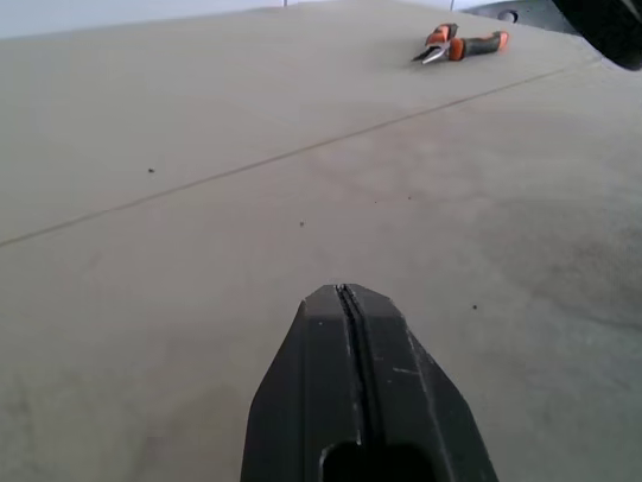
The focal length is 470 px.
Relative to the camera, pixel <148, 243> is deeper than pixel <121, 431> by 7.2 cm.
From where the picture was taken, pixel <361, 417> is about 6.0 cm away.
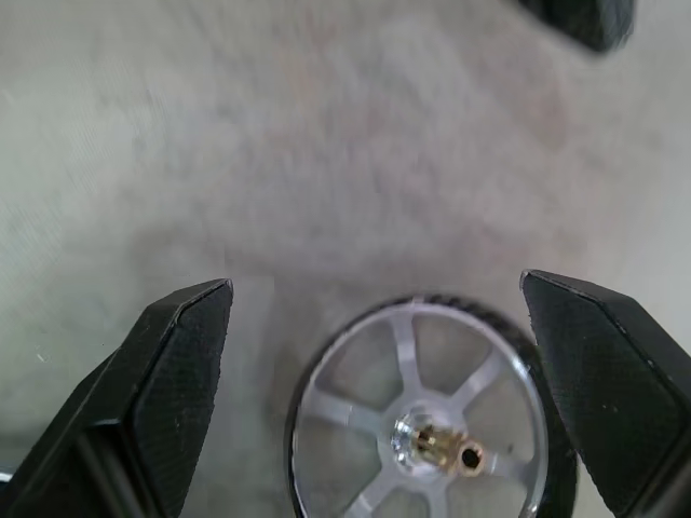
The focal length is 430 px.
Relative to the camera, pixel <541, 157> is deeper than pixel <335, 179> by 2.6 cm.
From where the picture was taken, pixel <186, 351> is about 7.3 cm away.
